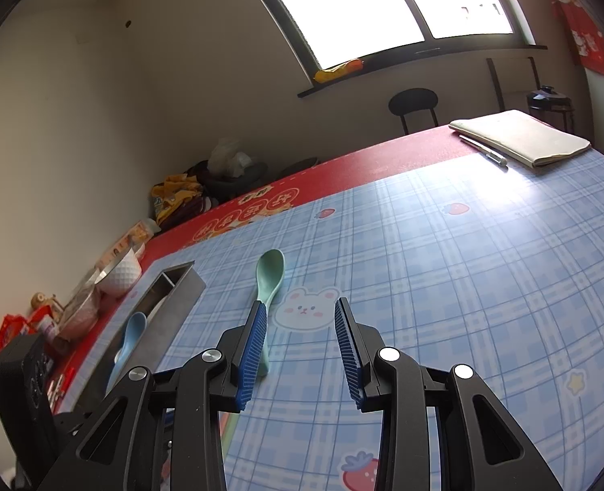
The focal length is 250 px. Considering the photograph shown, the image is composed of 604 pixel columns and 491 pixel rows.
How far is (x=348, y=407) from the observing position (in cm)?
12.8

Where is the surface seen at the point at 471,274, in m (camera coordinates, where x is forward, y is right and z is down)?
(0.159, 0.130, 0.021)

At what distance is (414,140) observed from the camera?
44.1cm

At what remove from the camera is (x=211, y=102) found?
113.8 cm

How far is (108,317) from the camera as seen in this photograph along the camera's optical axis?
0.438 m

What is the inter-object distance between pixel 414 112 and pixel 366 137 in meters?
0.276

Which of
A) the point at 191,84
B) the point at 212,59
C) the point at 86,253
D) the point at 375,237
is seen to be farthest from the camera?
the point at 191,84

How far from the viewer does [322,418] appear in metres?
0.128

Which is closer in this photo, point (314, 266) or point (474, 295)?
point (474, 295)

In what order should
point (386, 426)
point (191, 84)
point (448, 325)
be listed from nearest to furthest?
point (386, 426) < point (448, 325) < point (191, 84)

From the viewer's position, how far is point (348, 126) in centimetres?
111.8

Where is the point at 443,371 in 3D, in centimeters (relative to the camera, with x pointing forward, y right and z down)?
(7.0, 5.0, 4.4)

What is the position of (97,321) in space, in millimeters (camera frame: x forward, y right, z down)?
(459, -524, 194)

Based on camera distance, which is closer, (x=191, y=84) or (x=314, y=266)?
(x=314, y=266)

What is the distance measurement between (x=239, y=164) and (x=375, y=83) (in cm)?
75.8

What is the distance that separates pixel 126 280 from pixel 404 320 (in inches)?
23.50

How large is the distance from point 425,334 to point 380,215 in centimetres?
16.8

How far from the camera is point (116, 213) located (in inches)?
33.71

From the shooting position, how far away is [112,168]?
0.859 m

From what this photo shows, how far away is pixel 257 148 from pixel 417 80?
901mm

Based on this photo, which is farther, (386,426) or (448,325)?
(448,325)

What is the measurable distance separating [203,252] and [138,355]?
0.869 feet

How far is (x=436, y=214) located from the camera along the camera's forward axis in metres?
0.236
